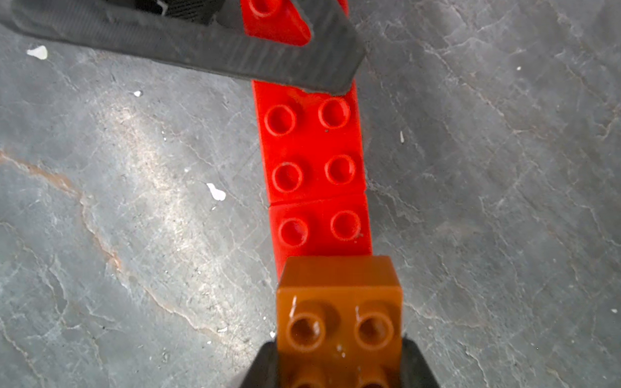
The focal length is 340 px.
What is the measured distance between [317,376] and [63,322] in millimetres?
182

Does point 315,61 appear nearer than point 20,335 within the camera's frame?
Yes

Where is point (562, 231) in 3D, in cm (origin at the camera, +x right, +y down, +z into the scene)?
(14.0, 1.9, 17.7)

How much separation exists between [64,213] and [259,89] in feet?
0.518

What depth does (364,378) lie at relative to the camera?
0.283 feet

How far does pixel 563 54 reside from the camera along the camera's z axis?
0.167 m

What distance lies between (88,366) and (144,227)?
0.080m

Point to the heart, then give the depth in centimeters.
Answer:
[313,158], 10.3 centimeters

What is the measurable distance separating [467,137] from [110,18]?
0.164m

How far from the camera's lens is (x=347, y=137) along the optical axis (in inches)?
4.00

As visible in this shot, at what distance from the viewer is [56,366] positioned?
0.208 meters

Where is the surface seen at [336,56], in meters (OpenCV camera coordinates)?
(0.008, -0.036, 0.091)

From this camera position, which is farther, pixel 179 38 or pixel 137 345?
pixel 137 345

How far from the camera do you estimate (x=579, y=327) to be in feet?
0.600

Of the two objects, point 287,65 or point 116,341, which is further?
point 116,341

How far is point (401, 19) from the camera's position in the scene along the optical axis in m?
0.171

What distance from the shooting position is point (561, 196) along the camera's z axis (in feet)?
0.575

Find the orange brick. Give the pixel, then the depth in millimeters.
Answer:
(338, 298), 85 millimeters

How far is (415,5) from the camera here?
0.558 ft
